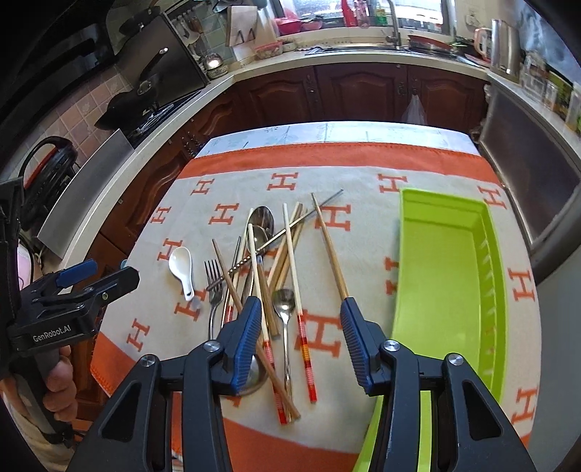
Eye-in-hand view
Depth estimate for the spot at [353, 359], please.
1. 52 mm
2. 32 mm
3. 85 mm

3. 85 mm

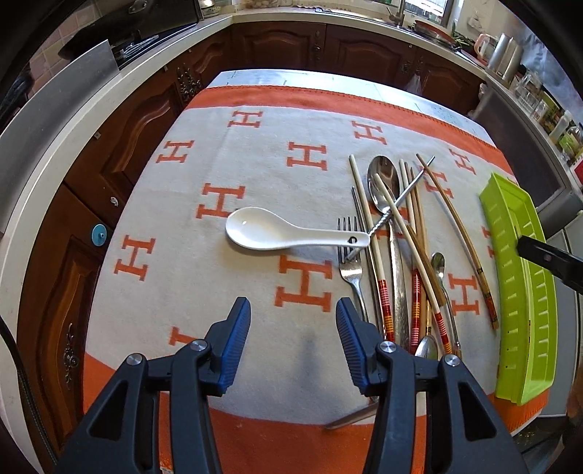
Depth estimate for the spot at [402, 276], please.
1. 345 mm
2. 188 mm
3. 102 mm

2. 188 mm

